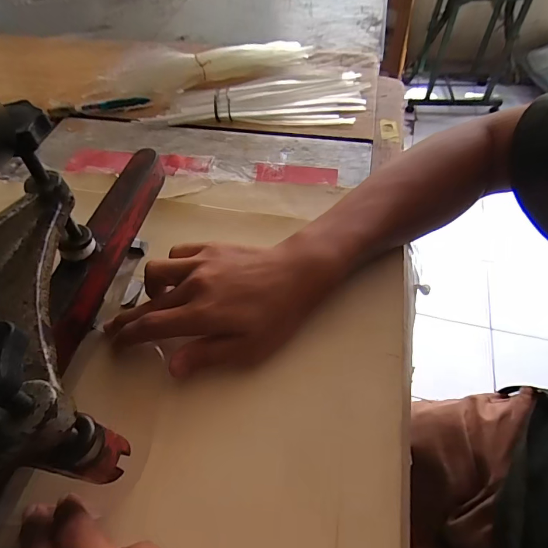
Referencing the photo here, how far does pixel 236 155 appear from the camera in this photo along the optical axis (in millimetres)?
443

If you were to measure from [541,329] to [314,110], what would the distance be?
1358 millimetres

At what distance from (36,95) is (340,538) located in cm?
66.4

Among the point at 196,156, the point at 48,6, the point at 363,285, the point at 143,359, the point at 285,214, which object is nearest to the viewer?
the point at 143,359

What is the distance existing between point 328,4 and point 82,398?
86.3 cm

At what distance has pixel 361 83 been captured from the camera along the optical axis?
53.6cm

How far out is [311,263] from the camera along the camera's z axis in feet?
0.914

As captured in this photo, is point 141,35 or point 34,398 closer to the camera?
point 34,398

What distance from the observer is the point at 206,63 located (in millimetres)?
535

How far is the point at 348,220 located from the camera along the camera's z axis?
0.985 ft

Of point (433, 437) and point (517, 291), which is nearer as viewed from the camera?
point (433, 437)

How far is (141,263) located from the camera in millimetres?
342

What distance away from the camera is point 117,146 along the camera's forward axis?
0.460 metres

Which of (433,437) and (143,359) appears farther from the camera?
(433,437)

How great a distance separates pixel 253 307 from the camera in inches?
10.29

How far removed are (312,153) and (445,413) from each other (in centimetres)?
36.8

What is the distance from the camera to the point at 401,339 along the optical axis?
0.997ft

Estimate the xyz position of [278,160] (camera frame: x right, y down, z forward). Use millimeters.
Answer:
(3, -129, 436)

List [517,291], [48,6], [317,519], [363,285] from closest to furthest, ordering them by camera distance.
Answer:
1. [317,519]
2. [363,285]
3. [48,6]
4. [517,291]

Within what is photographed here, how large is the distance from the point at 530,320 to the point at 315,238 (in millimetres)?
1458

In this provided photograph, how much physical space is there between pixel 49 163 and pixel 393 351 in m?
0.430

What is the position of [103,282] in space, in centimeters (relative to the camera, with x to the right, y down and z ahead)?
(-12.8, 0.6, 27.7)

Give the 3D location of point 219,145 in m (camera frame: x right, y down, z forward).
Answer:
(-0.068, -0.155, 0.458)
